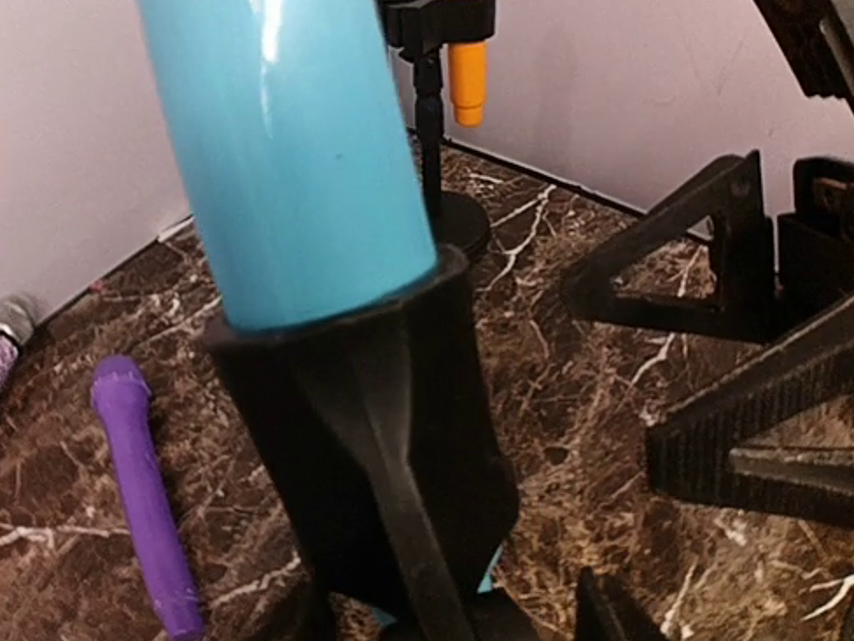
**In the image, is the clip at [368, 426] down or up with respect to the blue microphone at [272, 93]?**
down

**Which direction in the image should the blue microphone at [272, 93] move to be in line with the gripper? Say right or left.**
right

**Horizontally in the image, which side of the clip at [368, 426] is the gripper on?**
right

